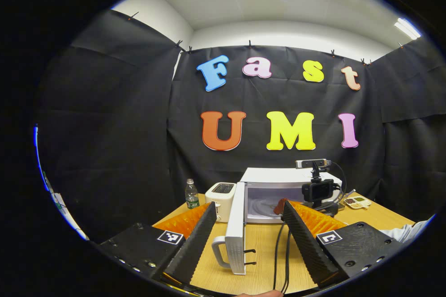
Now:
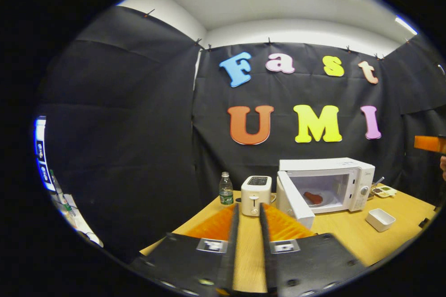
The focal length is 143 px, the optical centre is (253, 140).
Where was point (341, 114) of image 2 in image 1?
[317, 121]
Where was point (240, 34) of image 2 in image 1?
[224, 35]
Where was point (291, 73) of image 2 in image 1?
[267, 78]
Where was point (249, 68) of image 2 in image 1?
[225, 72]
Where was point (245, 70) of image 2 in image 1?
[221, 74]
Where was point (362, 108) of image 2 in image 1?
[339, 116]
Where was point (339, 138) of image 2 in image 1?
[313, 146]
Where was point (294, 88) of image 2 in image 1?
[269, 93]
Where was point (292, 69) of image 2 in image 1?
[268, 74]
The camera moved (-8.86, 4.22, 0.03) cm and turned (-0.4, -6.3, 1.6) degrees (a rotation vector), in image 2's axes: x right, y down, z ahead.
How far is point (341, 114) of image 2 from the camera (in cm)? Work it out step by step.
Match in image 1: (317, 121)
Lens distortion: too large to triangulate
Estimated depth ≈ 86.6 cm
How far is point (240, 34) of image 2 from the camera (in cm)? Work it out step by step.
Match in image 1: (224, 35)
Lens distortion: too large to triangulate
Estimated depth ≈ 107.1 cm
